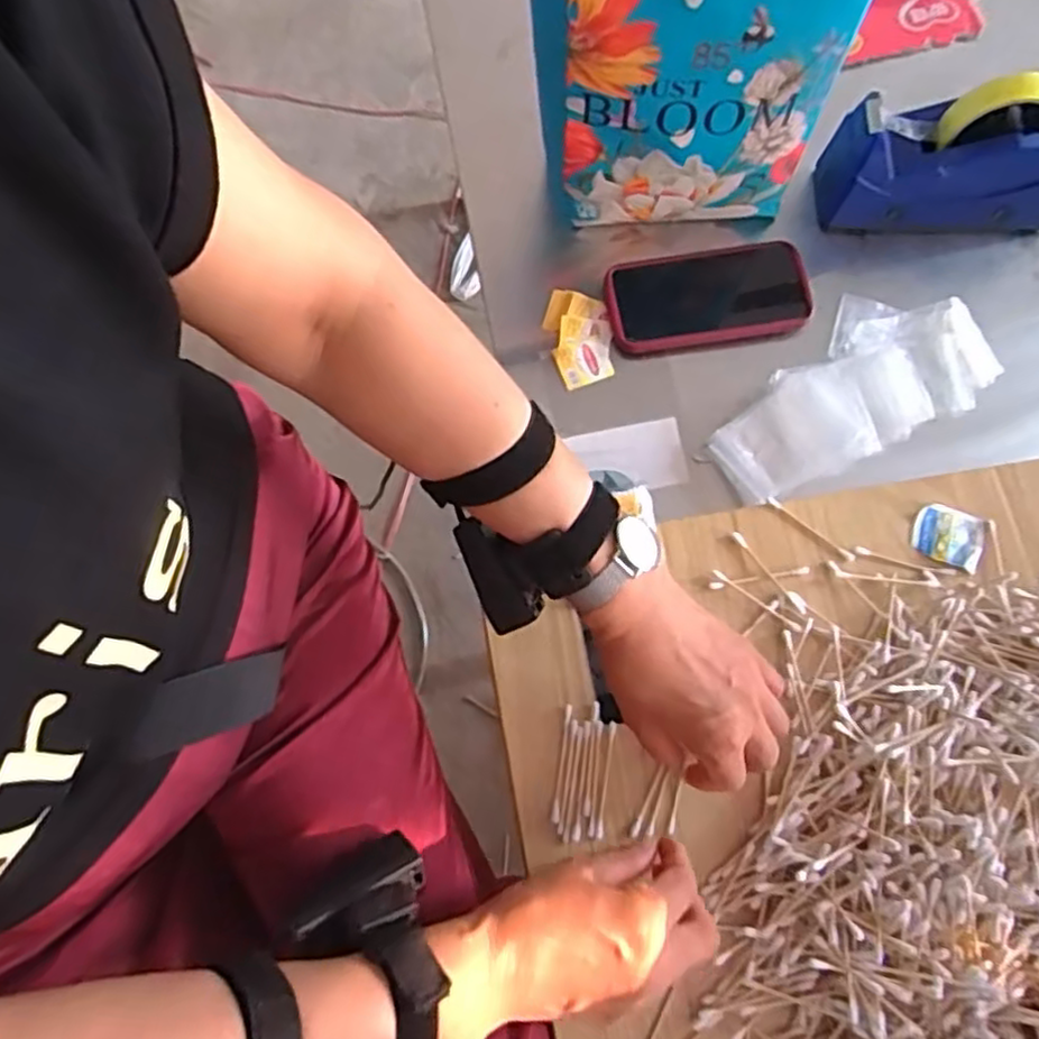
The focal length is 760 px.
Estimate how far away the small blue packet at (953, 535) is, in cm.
54.5
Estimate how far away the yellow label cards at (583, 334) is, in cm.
65.3
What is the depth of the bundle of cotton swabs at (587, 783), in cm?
49.3
